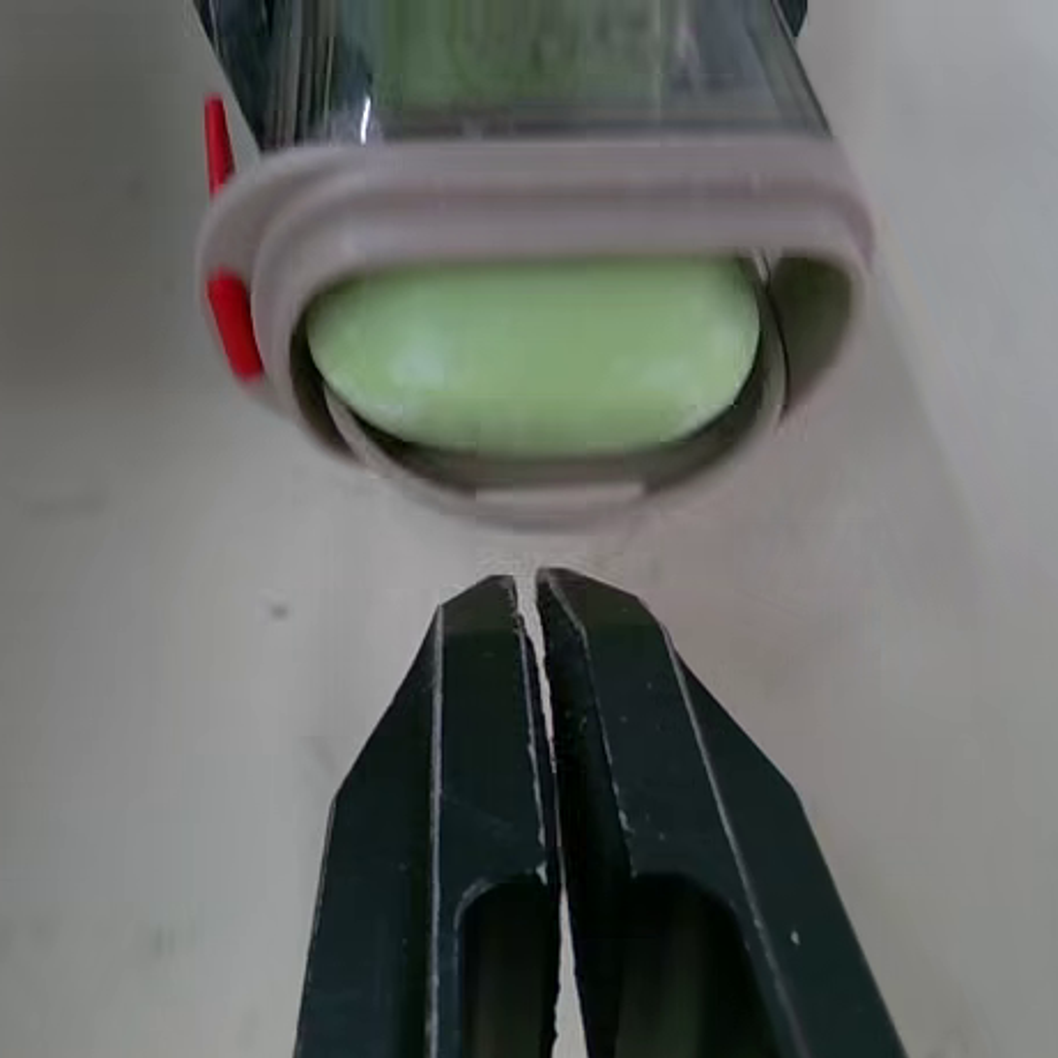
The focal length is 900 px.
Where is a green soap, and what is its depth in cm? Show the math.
Position in the image: (580, 357)
Endpoints: (319, 367), (754, 354)
Span in pixels = √((754 - 319)² + (367 - 354)²) = 435 px
True span ≈ 4.1 cm
Depth = focal length × true span / span in pixels = 900 × 4.1 / 435 = 8.5 cm
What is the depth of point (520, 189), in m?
0.078
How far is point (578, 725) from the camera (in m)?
0.070
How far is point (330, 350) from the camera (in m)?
0.083
